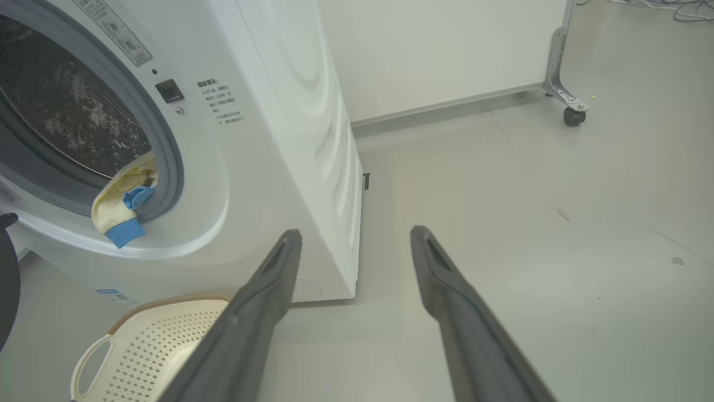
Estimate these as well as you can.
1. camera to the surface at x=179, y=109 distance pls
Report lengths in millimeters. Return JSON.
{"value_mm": 299}
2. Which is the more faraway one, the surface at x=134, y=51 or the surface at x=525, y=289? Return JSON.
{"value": "surface at x=525, y=289"}
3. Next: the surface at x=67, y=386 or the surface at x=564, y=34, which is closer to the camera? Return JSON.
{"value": "surface at x=67, y=386"}
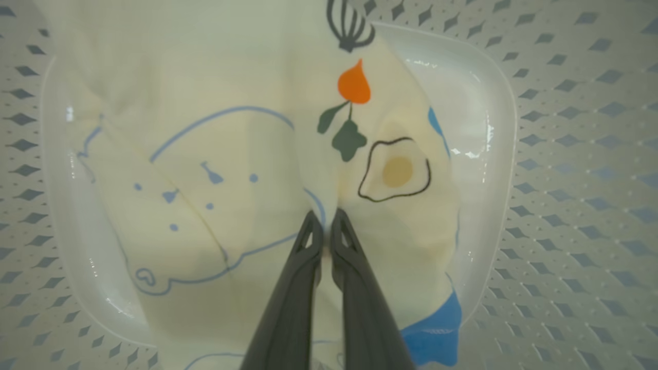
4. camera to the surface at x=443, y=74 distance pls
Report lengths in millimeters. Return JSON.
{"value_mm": 111}
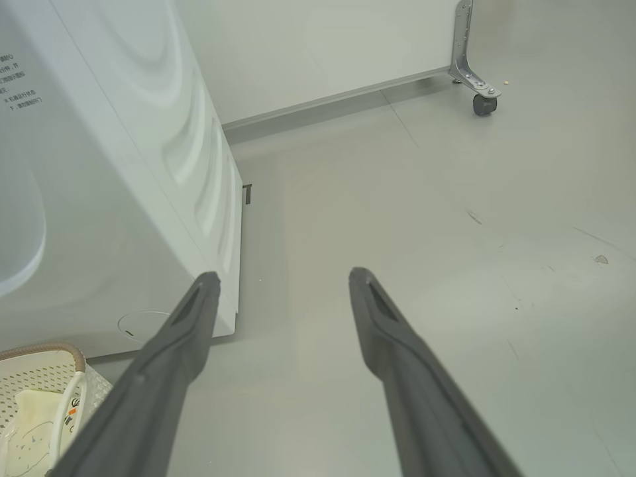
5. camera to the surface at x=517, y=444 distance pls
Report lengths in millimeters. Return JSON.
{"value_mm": 394}
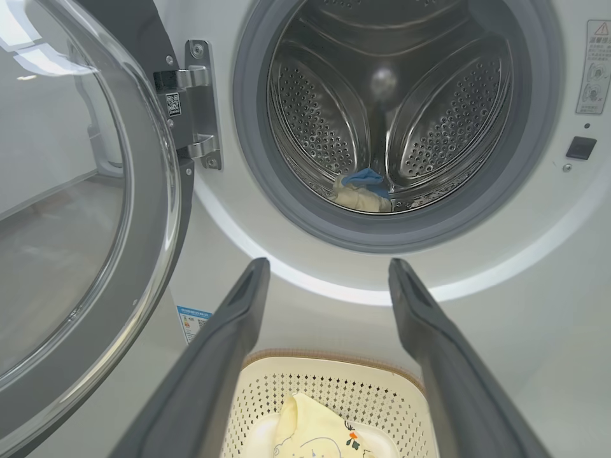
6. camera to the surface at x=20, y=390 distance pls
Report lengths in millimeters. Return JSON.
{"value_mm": 202}
